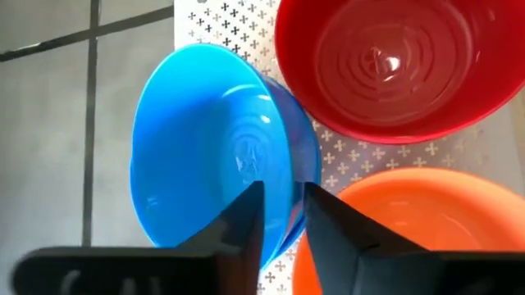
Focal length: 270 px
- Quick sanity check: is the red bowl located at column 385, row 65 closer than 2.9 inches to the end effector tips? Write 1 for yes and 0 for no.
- 0
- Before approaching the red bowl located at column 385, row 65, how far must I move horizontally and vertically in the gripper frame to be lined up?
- right: 6.6 centimeters, then up: 4.8 centimeters
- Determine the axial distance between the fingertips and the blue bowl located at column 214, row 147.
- 7.7 centimeters
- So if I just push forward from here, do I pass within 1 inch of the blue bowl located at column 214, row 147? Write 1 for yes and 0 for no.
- 0
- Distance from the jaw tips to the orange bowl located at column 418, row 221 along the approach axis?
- 3.2 centimeters
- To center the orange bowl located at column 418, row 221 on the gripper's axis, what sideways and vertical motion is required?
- right: 7.8 centimeters, then down: 3.5 centimeters
